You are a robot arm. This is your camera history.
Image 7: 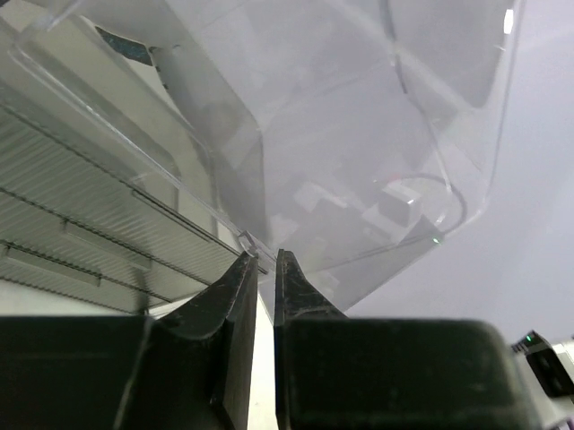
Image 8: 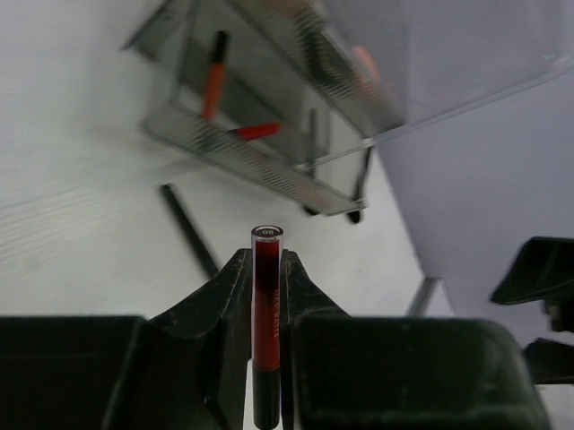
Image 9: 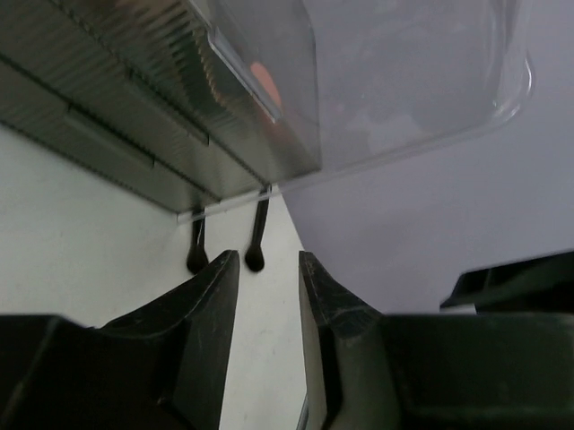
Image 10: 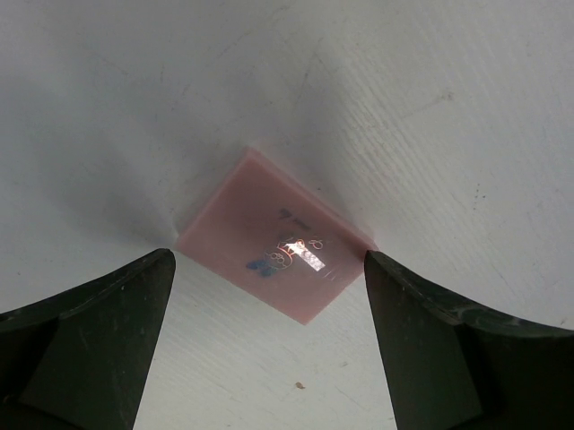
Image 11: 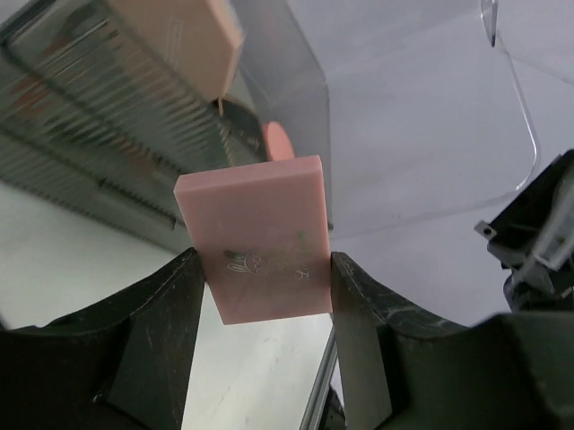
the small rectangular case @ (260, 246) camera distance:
134 millimetres
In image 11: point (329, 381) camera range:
596 millimetres
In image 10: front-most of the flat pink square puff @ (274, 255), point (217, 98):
Point (217, 98)
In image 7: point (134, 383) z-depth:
33 millimetres
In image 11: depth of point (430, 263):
681 millimetres
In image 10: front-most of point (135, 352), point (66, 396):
Point (66, 396)
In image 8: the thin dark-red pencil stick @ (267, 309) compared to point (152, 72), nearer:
The thin dark-red pencil stick @ (267, 309)
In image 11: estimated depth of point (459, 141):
593 millimetres
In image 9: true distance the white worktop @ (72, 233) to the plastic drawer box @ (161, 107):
115 millimetres
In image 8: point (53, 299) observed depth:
243 millimetres
